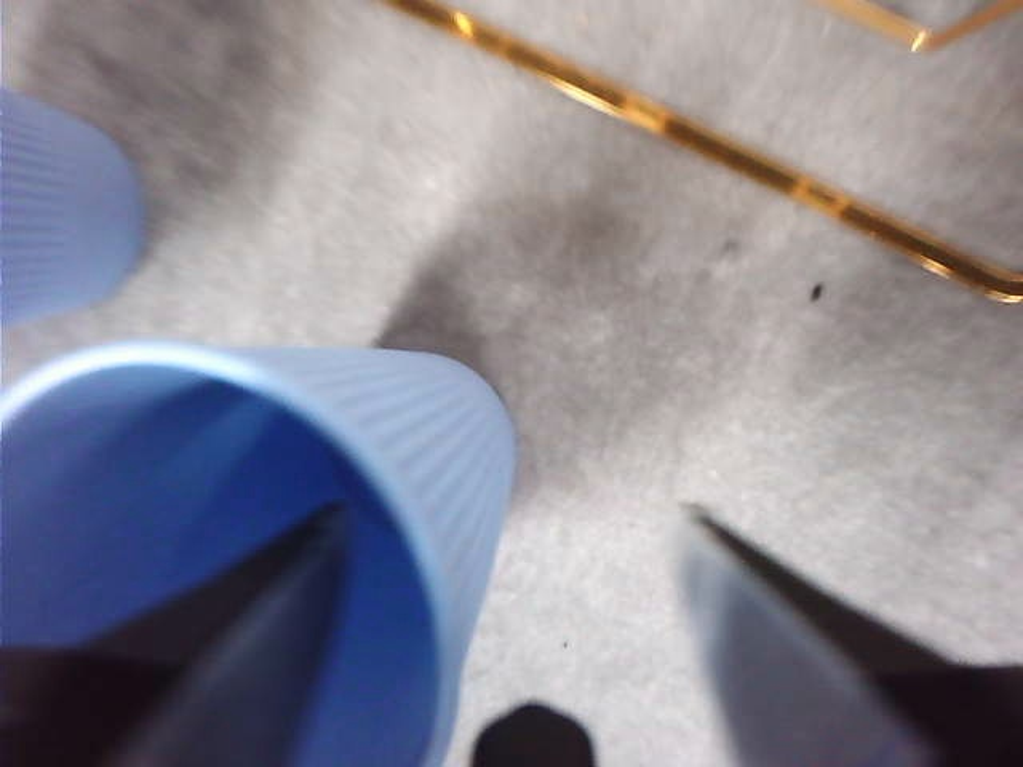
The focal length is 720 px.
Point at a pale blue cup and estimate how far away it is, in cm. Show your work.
Pixel: (72, 227)
Opposite edges: (71, 117), (71, 307)
Span in pixels = 307 - 117 = 190 px
Actual span ~ 5.0 cm
Distance from the camera = focal length * actual span / span in pixels = 720 * 5.0 / 190 = 18.9 cm
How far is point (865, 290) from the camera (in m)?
0.176
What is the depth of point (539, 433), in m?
0.196
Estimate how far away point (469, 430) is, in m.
0.146
